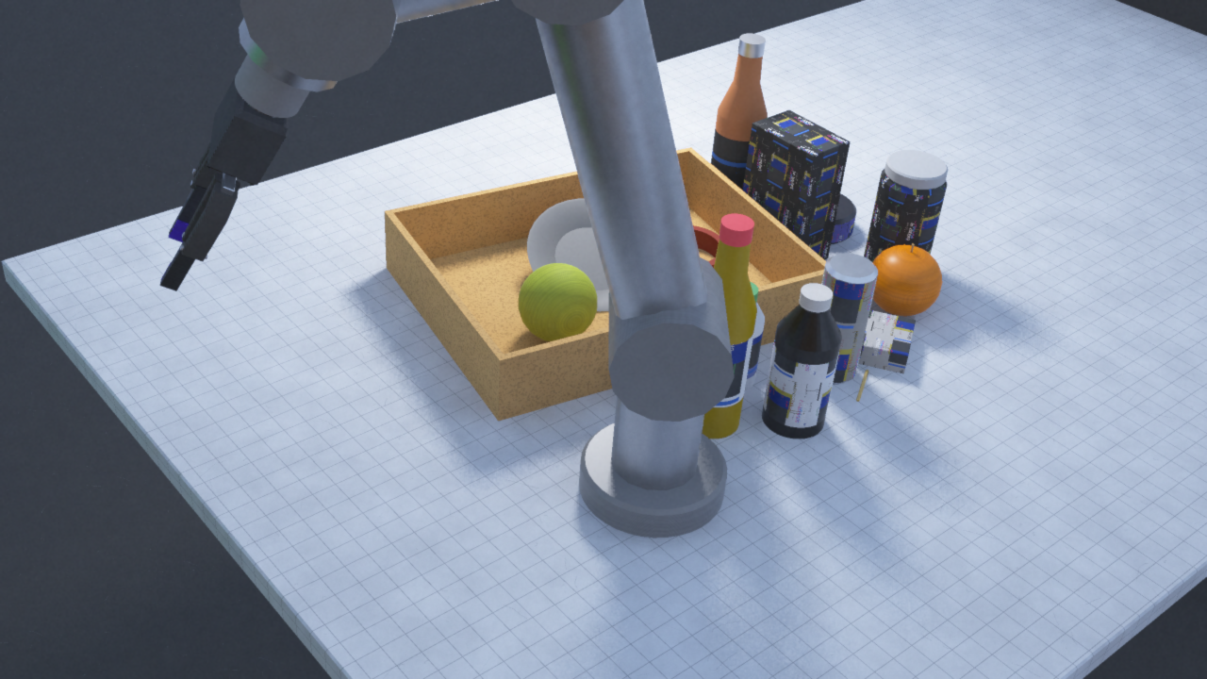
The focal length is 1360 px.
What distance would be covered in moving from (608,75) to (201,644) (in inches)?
55.78

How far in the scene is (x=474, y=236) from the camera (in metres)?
1.58

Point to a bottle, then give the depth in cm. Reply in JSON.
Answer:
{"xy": [802, 366], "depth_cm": 129.9}

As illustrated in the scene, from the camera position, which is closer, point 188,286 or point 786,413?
point 786,413

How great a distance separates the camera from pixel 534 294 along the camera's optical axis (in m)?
1.40

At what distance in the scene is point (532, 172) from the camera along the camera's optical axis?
5.748 ft

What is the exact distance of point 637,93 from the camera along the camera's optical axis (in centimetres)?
100.5

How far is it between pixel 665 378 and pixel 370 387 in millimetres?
377

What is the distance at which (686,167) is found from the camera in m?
1.68

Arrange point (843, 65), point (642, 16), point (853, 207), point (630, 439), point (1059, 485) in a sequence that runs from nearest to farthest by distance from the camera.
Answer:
point (642, 16) → point (630, 439) → point (1059, 485) → point (853, 207) → point (843, 65)

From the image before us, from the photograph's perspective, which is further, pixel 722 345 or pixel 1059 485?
pixel 1059 485

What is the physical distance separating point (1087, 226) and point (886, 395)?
1.611 ft

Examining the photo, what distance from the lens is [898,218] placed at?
5.041ft

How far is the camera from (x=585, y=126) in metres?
1.02

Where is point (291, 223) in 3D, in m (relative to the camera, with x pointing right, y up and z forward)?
(-0.369, 0.138, 1.615)

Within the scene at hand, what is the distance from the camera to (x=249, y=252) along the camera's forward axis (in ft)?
5.11

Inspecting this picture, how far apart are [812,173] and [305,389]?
1.970 ft

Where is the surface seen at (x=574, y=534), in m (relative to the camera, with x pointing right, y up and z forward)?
(-0.026, -0.175, 1.223)
